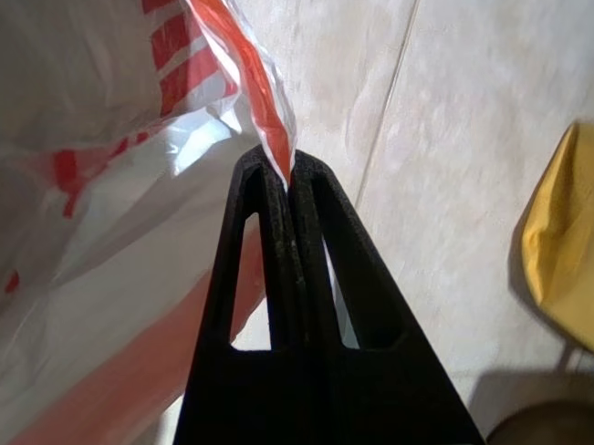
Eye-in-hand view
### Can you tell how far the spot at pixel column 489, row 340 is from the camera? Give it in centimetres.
That's 52.6 centimetres.

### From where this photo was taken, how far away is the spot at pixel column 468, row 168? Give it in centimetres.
Maybe 45.5 centimetres.

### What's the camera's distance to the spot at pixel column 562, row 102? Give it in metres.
It's 0.479 metres away.

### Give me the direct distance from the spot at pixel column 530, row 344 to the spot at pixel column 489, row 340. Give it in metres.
They're about 0.053 metres apart.

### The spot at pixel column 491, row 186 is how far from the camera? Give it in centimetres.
Roughly 47.2 centimetres from the viewpoint.

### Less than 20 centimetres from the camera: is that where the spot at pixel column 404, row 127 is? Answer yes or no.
No.

